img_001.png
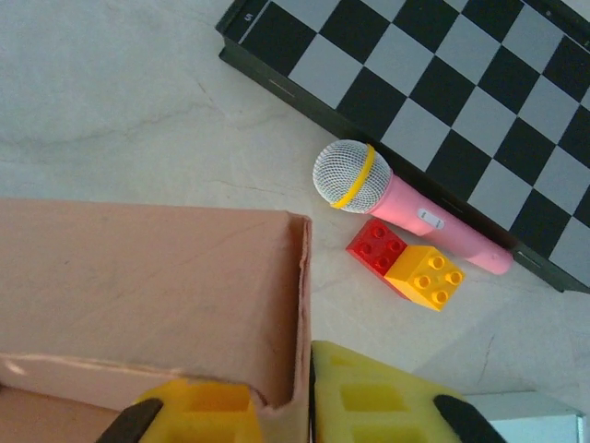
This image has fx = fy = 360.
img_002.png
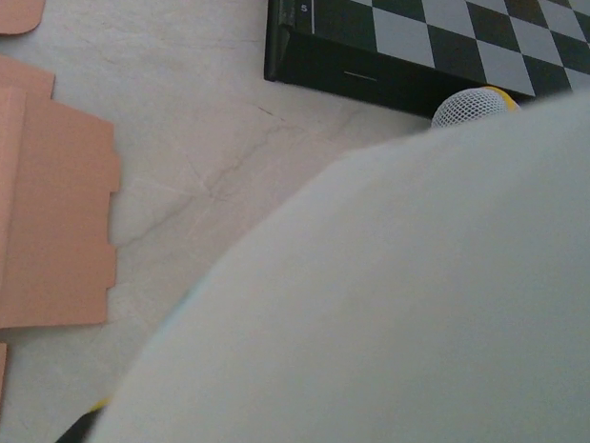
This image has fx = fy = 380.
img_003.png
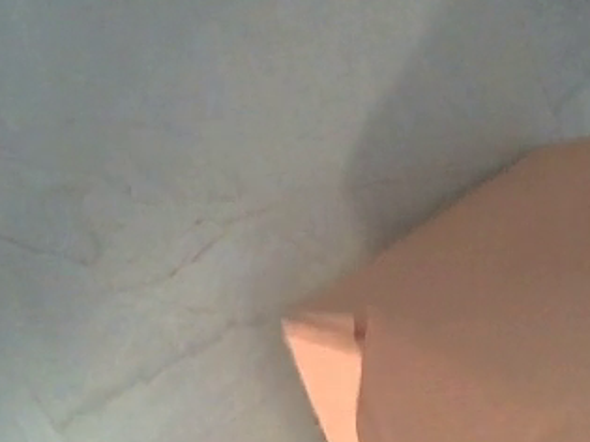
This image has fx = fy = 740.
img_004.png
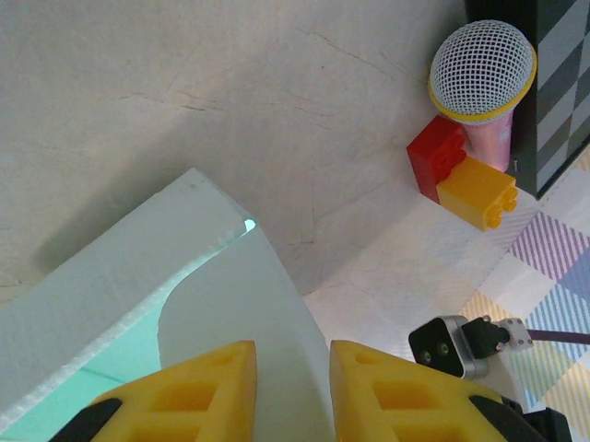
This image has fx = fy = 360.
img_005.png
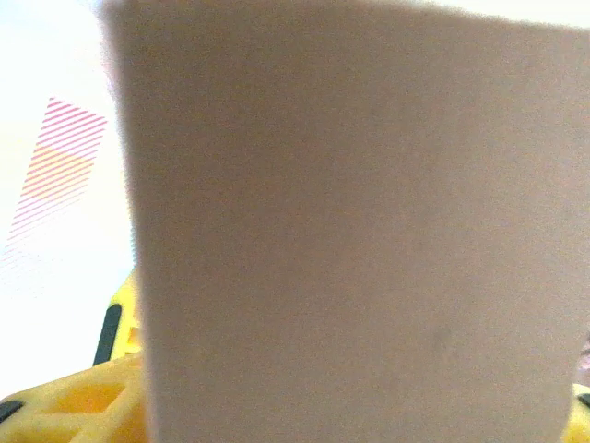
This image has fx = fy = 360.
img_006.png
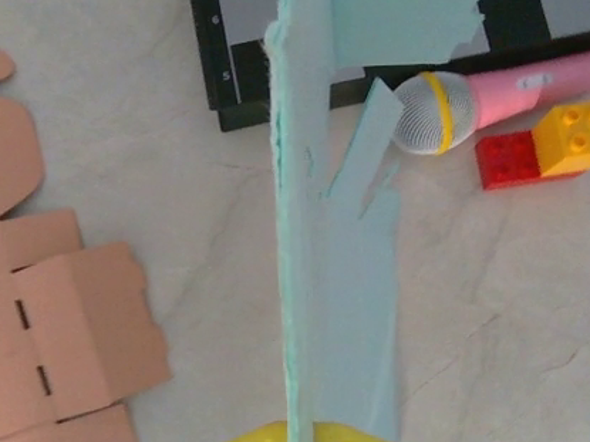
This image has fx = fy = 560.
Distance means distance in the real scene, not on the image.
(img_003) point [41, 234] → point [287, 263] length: 83 millimetres
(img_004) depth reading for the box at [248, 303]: 122 millimetres
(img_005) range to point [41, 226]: 600 millimetres
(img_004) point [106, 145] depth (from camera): 130 millimetres
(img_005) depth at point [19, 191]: 577 millimetres
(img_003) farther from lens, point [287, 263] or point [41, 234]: point [287, 263]
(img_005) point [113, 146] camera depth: 627 millimetres
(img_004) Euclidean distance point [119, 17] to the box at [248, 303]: 100 millimetres
